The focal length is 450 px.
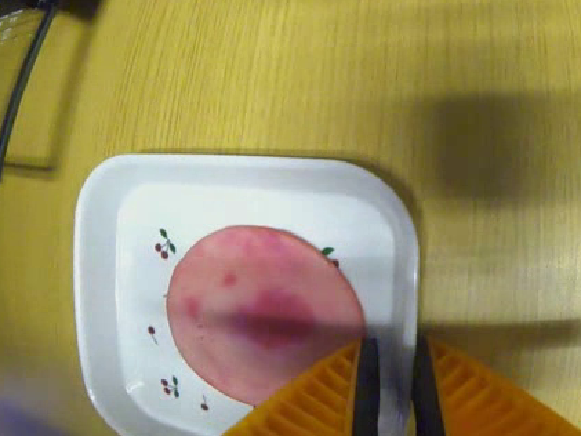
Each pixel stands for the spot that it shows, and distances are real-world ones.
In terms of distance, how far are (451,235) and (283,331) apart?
7.9 centimetres

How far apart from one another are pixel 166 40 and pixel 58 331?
212 mm

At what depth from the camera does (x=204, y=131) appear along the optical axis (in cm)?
19.3

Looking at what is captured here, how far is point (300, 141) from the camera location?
0.173 meters

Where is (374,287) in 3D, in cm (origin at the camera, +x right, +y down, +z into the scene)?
(3.0, 3.0, 15.9)

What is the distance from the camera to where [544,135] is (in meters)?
0.134

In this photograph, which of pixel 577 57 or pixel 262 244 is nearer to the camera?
pixel 577 57

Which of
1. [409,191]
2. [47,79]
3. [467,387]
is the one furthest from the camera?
[47,79]

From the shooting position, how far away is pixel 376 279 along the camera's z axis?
15.9 centimetres

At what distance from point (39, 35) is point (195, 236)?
151mm

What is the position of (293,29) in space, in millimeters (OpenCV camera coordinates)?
(-2, -91, 175)

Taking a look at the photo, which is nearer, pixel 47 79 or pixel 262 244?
pixel 262 244

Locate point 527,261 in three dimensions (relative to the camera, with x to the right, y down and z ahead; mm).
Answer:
(81, 20, 139)

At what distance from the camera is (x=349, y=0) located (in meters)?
0.164

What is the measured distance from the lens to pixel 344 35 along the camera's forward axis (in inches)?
6.49

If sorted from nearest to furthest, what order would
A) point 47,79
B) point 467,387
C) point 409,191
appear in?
point 467,387, point 409,191, point 47,79

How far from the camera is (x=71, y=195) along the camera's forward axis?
235 millimetres

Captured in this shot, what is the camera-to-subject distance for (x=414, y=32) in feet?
0.500

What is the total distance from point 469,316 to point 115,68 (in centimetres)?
22.1

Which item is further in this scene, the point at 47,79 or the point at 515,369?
the point at 47,79

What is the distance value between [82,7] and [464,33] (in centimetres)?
23.8

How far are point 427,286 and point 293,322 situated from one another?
0.054m

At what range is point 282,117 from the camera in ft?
0.580
